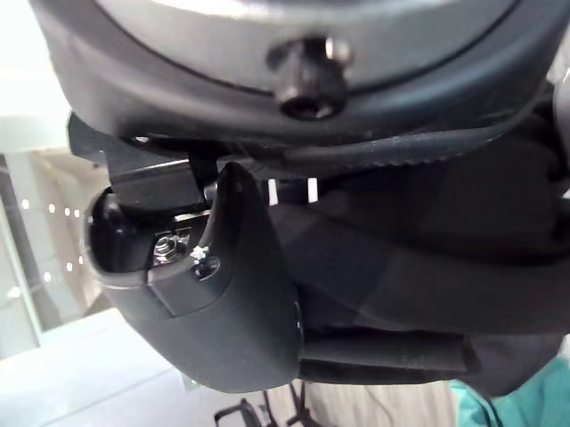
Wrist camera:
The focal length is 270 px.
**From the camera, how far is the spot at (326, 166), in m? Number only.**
0.074

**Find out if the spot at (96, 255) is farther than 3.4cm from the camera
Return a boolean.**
True

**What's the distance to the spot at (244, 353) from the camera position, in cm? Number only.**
7.6

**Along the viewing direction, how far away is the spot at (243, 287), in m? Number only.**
0.066

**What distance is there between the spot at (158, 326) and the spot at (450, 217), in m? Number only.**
0.109

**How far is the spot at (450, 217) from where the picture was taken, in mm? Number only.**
109

